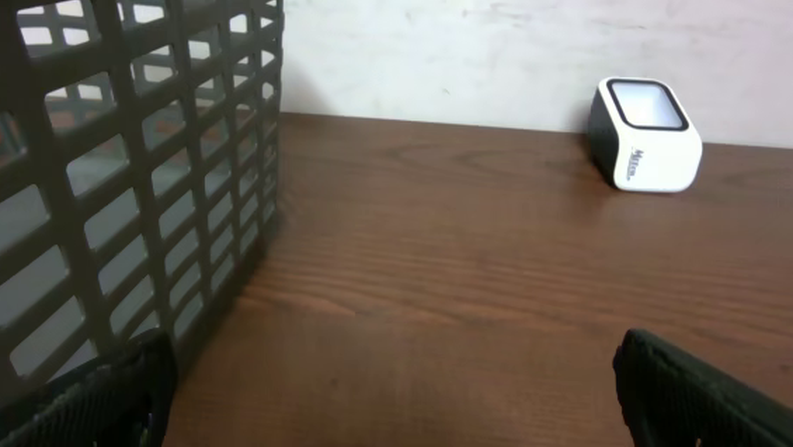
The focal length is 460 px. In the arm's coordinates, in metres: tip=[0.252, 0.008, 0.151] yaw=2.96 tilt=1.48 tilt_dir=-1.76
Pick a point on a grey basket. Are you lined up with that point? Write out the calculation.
Grey basket: pixel (112, 37)
Spot straight below the gripper: below the picture
Gap right in the picture: about -0.095 m
Gap up in the picture: about 0.091 m
Picture right, in the arm's axes = (cos(yaw), sin(yaw)) = (cos(2.96), sin(2.96)) = (-0.984, 0.181)
Picture up, in the arm's axes = (-sin(yaw), cos(yaw)) = (-0.181, -0.984)
Move = gap right * picture right + gap up * picture up = -0.095 * (-0.984, 0.181) + 0.091 * (-0.181, -0.984) = (0.077, -0.107) m
New position = tip + move = (0.252, 0.008) + (0.077, -0.107) = (0.329, -0.099) m
Distance to move = sqrt(0.077^2 + (-0.107)^2) = 0.132 m
Lined up (within 0.02 m)? 0.132 >= 0.02, so no
